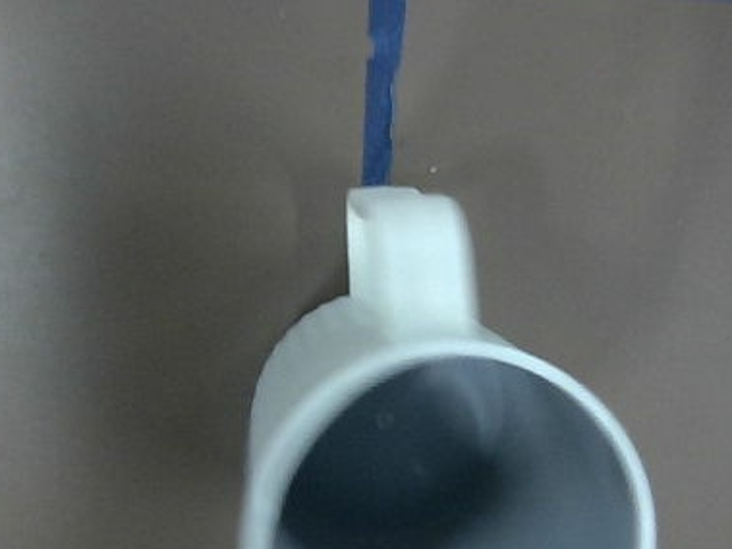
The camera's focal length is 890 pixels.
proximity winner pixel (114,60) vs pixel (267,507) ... Pixel (267,507).
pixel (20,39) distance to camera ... 245 mm.
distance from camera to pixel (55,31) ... 245 mm.
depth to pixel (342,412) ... 243 mm.
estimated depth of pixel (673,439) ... 275 mm.
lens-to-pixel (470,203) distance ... 257 mm.
